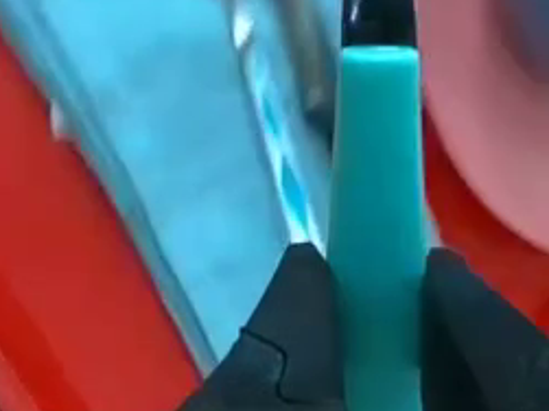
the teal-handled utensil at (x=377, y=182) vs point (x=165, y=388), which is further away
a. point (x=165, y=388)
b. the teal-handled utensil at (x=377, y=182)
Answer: a
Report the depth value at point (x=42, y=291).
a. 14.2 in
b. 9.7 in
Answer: b
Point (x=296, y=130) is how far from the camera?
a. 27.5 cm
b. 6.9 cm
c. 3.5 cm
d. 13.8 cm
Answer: a
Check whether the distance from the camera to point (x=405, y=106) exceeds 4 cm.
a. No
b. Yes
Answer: b
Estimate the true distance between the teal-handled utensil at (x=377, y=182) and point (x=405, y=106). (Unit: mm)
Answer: 10 mm.
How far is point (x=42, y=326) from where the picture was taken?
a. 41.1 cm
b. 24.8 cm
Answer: b
